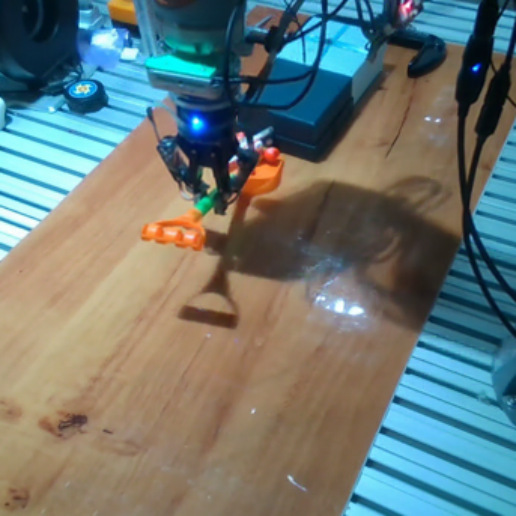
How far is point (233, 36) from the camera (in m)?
0.764
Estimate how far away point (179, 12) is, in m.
0.726
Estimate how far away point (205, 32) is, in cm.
74.0
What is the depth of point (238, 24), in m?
0.757
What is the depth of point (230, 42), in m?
0.766
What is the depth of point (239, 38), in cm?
77.5
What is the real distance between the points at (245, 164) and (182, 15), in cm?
21.0
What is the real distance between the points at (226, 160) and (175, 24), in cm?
19.4
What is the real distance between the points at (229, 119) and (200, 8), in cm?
15.3
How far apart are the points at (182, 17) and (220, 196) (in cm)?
26.0
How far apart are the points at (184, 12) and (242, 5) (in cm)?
6.6
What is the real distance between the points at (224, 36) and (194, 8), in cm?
4.8
